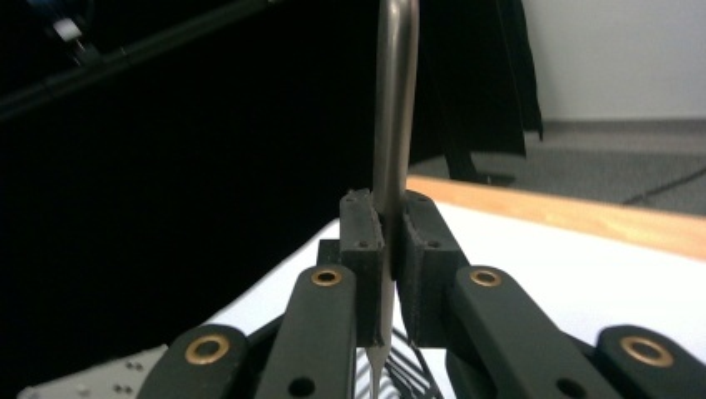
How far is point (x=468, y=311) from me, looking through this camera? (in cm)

6.5 centimetres.

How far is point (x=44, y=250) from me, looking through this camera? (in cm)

97.4 centimetres.

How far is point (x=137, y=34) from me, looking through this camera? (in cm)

96.8 centimetres.

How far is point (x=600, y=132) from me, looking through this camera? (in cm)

165.6 centimetres.

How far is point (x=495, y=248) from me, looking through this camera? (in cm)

40.8 centimetres.

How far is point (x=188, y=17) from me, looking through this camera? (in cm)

103.6 centimetres.

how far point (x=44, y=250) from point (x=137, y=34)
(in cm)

63.9 centimetres.

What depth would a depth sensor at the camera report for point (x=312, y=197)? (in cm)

142.4 centimetres.

